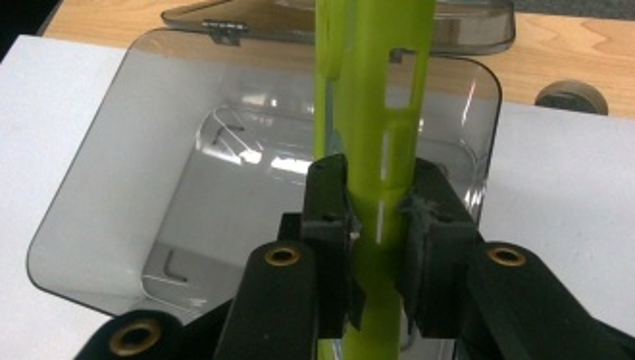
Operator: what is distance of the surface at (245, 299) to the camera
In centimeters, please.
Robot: 6.2
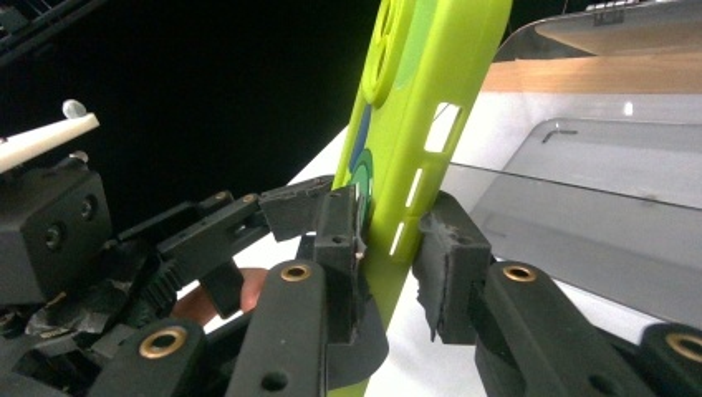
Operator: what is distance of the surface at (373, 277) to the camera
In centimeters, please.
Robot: 10.0
